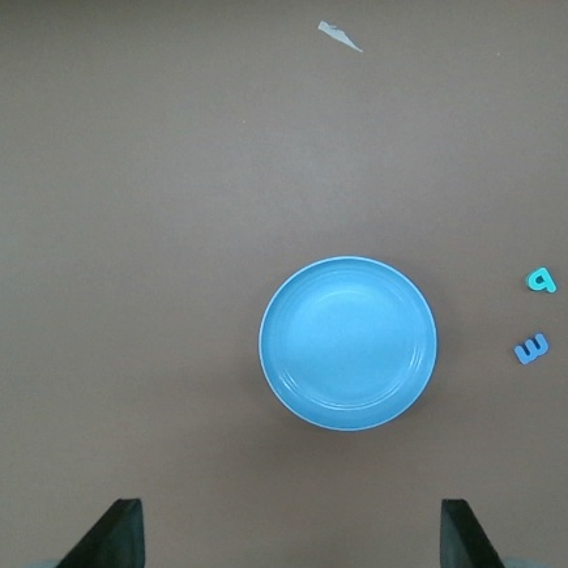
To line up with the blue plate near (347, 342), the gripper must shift right.
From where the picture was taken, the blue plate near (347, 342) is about 58.2 cm away.
